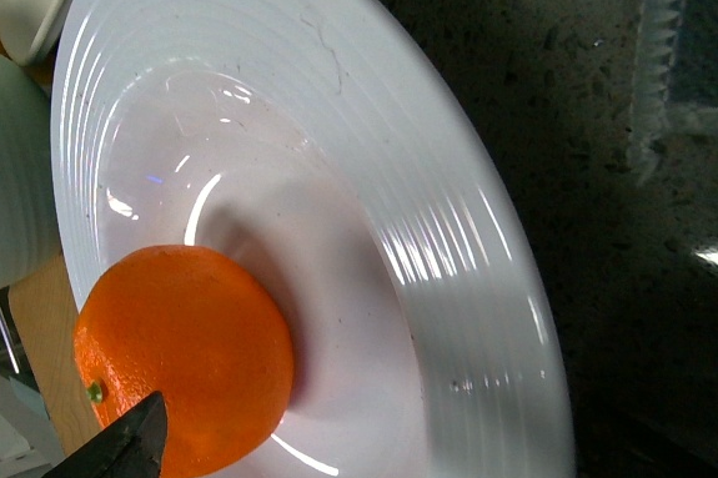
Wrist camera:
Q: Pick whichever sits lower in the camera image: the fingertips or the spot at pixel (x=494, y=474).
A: In the camera image, the spot at pixel (x=494, y=474) appears lower than the fingertips.
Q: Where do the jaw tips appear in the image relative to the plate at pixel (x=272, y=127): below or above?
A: The jaw tips appear below the plate at pixel (x=272, y=127) in the image.
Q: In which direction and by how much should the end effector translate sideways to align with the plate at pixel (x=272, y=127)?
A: In the left-right direction, the plate at pixel (x=272, y=127) is displaced from the claw by 0.020 m left.
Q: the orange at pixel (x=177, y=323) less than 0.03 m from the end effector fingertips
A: no
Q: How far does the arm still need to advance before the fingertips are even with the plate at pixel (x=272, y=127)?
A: The along-axis distance from the fingertips to the plate at pixel (x=272, y=127) works out to 0.059 m.
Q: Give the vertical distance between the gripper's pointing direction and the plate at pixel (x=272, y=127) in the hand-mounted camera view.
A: In end-effector coordinates, the vertical delta from the gripper's pointing axis to the plate at pixel (x=272, y=127) is 0.042 m up.
